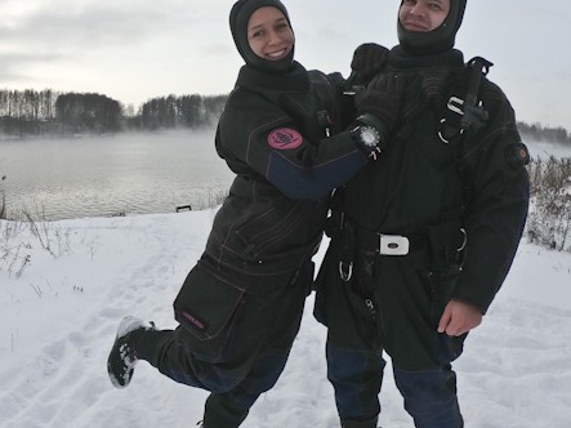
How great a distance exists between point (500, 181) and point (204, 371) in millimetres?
1507

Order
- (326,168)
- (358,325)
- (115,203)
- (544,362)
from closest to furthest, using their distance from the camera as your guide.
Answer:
(326,168), (358,325), (544,362), (115,203)

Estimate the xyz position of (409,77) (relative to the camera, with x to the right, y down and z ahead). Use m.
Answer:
(0.49, -0.55, 2.17)

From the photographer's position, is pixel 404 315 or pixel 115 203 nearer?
pixel 404 315

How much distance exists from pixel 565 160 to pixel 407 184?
1565 cm

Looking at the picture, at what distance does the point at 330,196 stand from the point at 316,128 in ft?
1.18

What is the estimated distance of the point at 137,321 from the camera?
9.47ft

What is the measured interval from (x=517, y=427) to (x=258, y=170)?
2.19 m

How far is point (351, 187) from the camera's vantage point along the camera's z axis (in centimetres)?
230

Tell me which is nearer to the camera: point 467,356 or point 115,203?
point 467,356

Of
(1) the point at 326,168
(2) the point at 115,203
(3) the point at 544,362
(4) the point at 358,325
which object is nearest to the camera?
(1) the point at 326,168

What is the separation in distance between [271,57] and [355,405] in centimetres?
169

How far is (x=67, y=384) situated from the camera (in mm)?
3395

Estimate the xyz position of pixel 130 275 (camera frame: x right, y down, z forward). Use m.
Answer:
(-1.96, 0.78, 6.31)

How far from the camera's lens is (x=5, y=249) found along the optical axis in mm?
7126

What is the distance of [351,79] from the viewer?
253cm

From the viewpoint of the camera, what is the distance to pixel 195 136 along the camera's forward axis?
245 ft

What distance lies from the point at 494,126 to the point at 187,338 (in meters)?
1.59

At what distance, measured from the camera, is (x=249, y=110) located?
2.14 metres

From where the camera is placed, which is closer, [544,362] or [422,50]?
[422,50]

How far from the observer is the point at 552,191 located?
12442 millimetres

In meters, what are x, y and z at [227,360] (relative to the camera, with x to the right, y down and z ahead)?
(-0.27, 0.67, 2.34)

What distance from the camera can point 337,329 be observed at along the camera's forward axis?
2.45 m
